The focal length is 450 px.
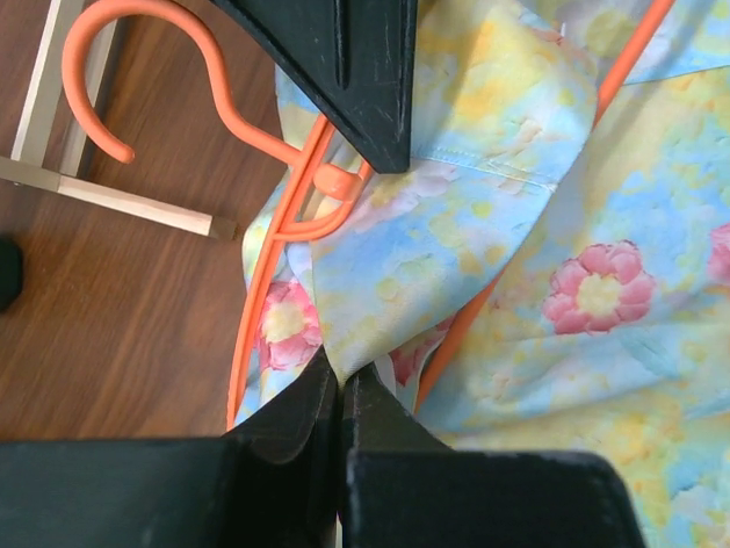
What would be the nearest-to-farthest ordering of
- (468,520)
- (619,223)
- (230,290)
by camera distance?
1. (468,520)
2. (619,223)
3. (230,290)

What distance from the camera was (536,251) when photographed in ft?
0.65

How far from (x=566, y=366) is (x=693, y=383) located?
0.05 m

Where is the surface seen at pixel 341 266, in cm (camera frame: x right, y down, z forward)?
(-0.8, -0.3, 15.6)

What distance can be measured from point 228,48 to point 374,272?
0.721ft

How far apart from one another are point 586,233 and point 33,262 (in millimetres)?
364

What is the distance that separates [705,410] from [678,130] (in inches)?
4.64

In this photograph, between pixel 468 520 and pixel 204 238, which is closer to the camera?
pixel 468 520

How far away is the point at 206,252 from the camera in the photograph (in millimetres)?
281

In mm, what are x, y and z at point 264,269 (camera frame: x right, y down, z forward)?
(-40, -2, 178)

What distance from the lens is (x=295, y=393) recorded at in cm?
9.8

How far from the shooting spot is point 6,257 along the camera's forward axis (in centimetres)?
31.9

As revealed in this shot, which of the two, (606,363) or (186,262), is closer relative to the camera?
(606,363)

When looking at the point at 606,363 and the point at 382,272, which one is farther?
the point at 606,363

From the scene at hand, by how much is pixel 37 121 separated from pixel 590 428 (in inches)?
13.75

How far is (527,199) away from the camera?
160 millimetres

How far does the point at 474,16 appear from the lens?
0.536 feet

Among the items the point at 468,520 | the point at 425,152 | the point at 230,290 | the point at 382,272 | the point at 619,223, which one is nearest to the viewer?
the point at 468,520

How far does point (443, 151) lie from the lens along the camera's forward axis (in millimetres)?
171

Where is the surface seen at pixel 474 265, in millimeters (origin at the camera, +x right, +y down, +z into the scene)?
(36, -3, 151)

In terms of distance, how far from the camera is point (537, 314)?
199mm

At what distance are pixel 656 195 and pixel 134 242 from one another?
29.9 centimetres

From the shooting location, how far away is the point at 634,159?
193mm
